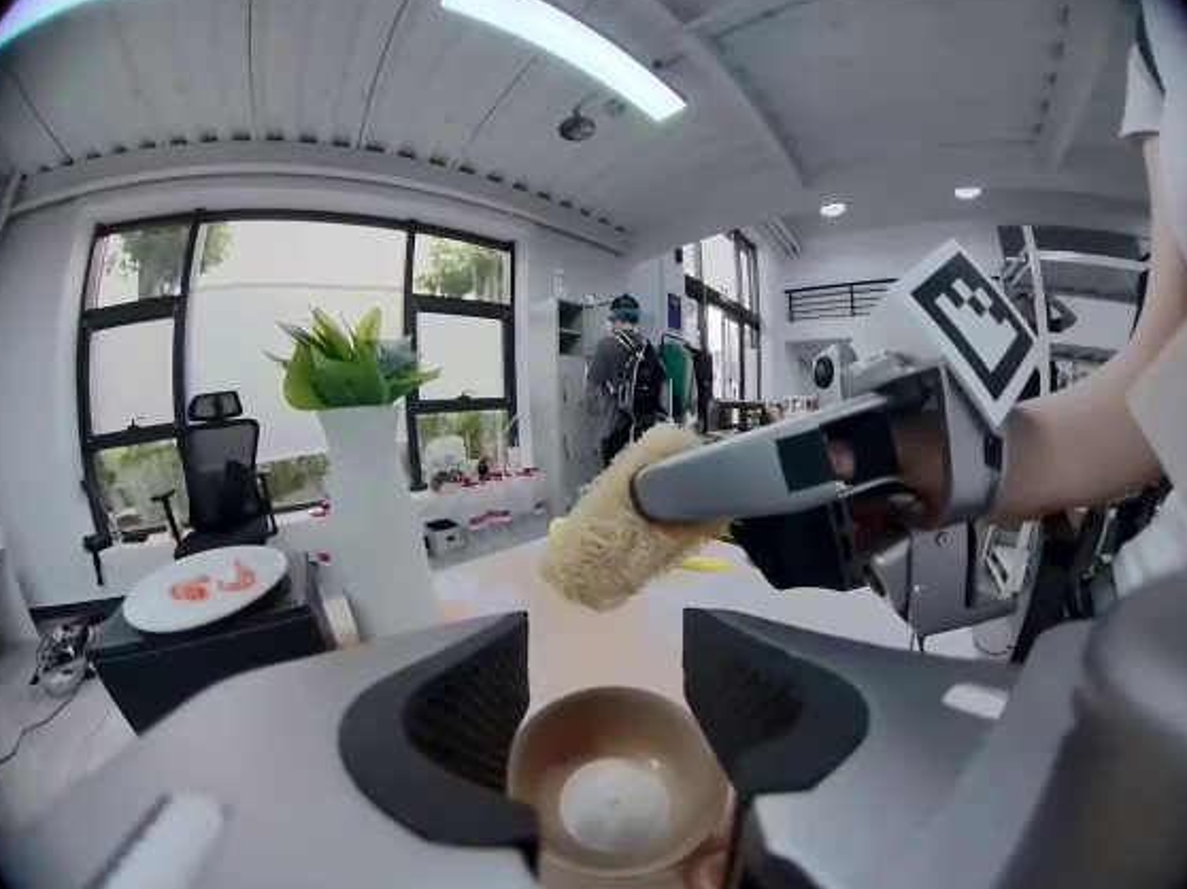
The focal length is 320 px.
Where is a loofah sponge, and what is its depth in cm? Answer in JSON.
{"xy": [607, 549], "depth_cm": 13.5}
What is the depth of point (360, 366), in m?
0.209
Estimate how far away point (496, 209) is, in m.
2.243
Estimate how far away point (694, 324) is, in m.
4.824
